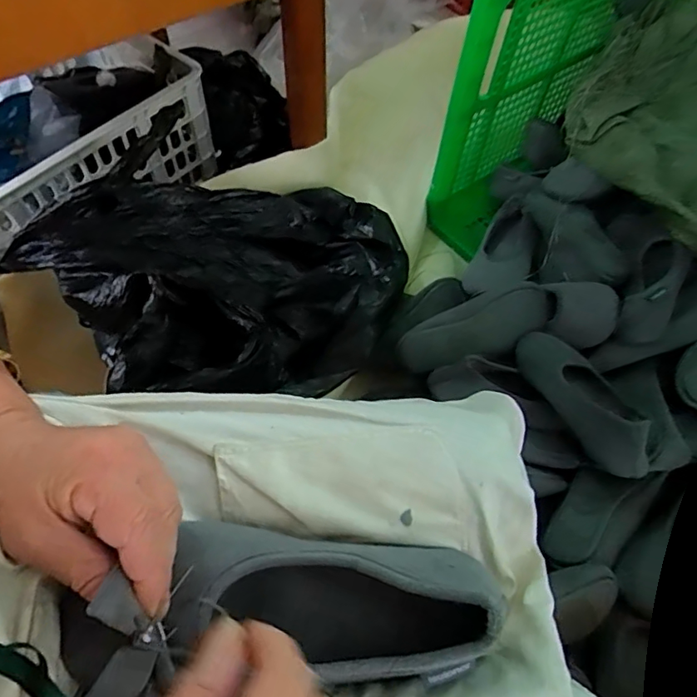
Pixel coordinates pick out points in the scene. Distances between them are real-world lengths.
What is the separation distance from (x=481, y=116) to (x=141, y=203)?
1.822ft

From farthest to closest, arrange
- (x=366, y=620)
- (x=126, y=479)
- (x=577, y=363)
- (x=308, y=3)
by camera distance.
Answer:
(x=577, y=363) → (x=308, y=3) → (x=366, y=620) → (x=126, y=479)

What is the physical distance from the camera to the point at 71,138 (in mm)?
793

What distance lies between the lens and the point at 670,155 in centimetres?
84.0

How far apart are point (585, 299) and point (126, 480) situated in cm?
70.1

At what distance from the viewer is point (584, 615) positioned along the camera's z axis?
594 mm

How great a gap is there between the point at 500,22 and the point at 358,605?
2.493 feet

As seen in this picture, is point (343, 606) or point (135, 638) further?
point (343, 606)

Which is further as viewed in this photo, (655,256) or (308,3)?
(655,256)

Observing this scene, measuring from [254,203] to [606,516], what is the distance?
23.70 inches

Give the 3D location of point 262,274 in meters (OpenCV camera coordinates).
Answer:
(-0.124, -0.106, 0.764)

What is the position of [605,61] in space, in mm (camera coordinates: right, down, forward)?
(427, -476, 879)

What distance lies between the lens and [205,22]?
4.558 feet

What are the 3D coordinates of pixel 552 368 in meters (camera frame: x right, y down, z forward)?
(0.284, 0.027, 0.739)

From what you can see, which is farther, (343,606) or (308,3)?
(308,3)

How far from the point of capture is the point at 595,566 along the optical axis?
1.971ft

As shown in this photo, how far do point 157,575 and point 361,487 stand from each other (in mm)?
131

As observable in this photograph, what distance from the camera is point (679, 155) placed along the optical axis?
840 mm

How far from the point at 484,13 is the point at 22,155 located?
0.682 m

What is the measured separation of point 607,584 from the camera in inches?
23.13

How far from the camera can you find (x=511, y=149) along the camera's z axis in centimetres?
101.2

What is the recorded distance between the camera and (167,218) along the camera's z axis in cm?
68.2

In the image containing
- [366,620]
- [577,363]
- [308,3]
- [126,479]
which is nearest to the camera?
[126,479]
